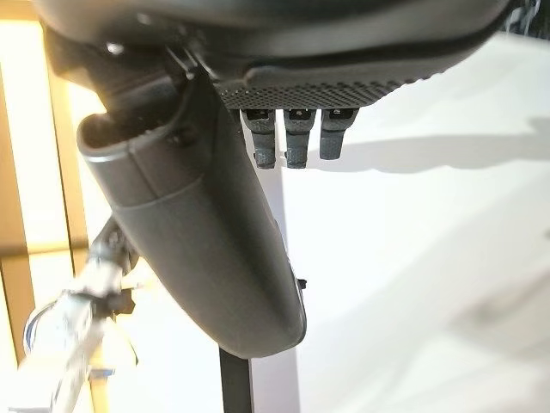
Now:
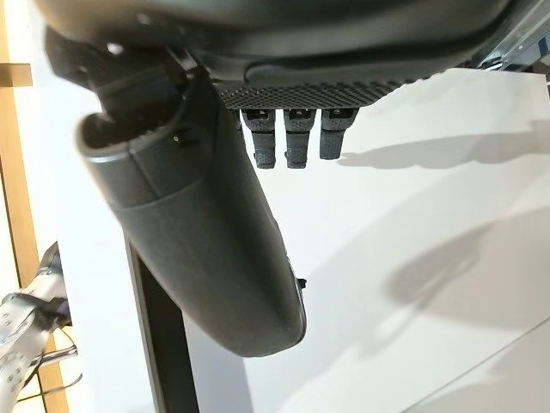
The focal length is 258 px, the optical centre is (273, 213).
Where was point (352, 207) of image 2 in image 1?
[408, 186]
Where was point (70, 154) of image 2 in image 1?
hidden
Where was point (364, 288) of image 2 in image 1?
[407, 269]
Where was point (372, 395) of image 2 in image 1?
[399, 369]
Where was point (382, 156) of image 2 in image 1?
[447, 134]
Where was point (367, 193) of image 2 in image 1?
[425, 173]
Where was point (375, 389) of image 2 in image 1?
[403, 364]
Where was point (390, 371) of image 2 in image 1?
[419, 350]
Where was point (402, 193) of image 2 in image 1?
[460, 177]
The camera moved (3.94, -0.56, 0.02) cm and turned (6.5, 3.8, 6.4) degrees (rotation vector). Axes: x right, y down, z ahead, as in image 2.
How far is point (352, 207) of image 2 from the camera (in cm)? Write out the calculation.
In image 1: (408, 186)
Lens distortion: small
Corrected for the turn = (408, 186) rotated by (-6.5, -3.8, -6.4) degrees = (384, 202)
Parallax in x = 384 - 352 = 32 px
Pixels from centre = 384 - 273 = 111 px
Depth = (focal length · move right - pixels from centre · move ahead) / parallax = (258 · 3.94 - 111 · 0.02) / 32 = (1016.52 - 2.22) / 32 = 1014.3 / 32 = 31.7 cm
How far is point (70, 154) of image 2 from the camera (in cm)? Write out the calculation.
In image 1: hidden, so can't triangulate
Depth by eye ≈ 17.2 cm
